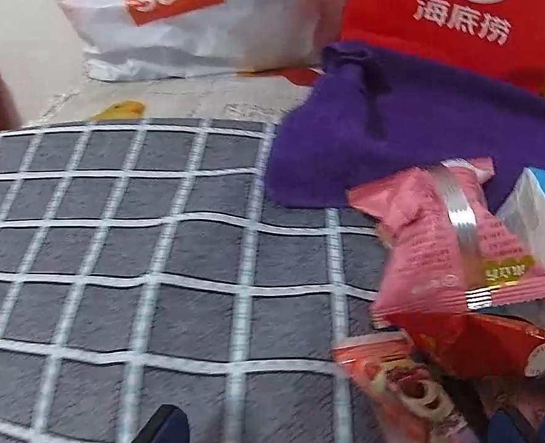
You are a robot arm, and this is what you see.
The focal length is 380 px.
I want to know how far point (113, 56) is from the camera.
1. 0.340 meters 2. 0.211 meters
1. 0.340 meters
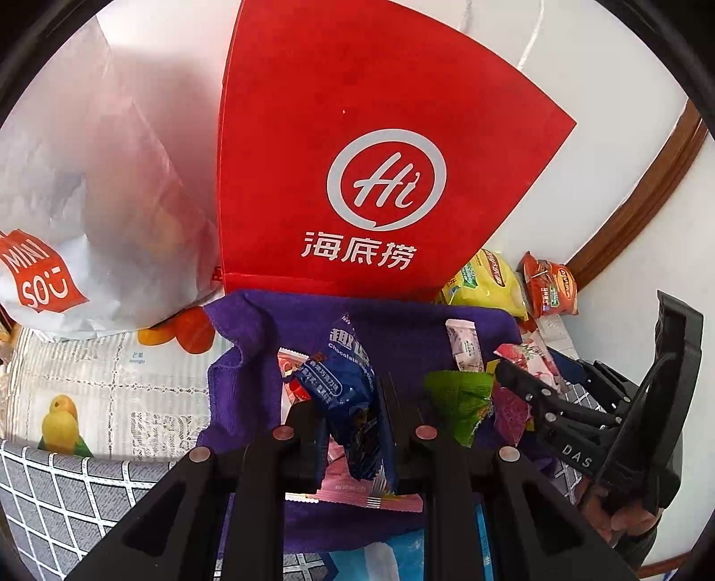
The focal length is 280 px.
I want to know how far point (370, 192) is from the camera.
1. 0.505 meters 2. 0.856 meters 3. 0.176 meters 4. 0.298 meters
3. 0.176 meters
